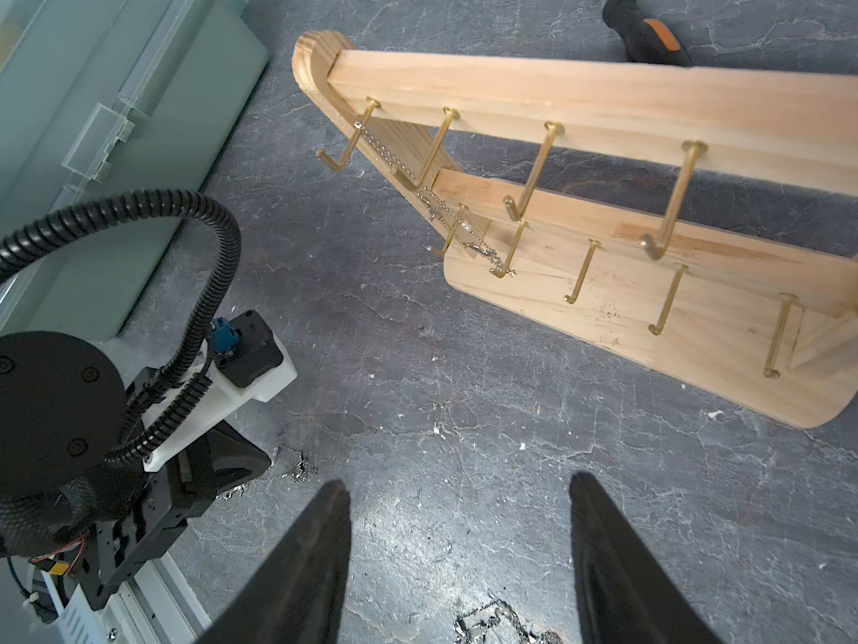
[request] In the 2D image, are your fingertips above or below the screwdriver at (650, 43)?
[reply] Below
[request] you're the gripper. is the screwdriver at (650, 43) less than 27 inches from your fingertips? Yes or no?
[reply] Yes
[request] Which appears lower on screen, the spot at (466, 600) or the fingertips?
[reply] The spot at (466, 600)
